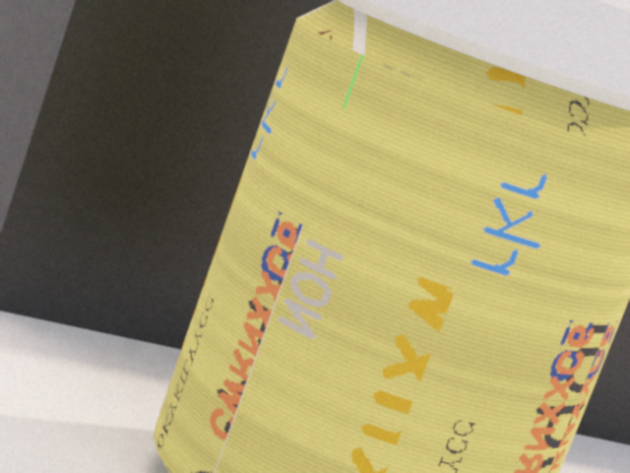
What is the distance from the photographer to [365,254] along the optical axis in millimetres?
232

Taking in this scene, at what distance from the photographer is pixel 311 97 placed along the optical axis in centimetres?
23.9

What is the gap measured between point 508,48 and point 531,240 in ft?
0.09

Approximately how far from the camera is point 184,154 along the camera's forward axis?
324 millimetres

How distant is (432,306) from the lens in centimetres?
23.1

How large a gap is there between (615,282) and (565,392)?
18mm

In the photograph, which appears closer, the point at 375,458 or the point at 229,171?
the point at 375,458

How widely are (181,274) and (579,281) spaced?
11.6cm

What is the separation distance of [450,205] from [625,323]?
0.16 meters

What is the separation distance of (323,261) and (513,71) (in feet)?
0.12

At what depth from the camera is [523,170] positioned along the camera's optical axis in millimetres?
227

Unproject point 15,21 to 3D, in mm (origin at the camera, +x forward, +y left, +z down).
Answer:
(341, 62, -44)

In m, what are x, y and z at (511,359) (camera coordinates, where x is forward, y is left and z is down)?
(0.235, -0.028, 0.017)

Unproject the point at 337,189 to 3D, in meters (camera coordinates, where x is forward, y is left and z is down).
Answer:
(0.234, -0.003, -0.007)

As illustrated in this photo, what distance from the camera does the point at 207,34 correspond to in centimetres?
31.8

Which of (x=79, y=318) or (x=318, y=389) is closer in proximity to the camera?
(x=318, y=389)

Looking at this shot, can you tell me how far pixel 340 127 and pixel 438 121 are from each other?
15mm

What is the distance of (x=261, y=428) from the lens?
240 mm

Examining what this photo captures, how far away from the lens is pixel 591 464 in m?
0.36

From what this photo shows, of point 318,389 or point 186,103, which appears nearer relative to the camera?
point 318,389

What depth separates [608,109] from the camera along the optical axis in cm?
23.3
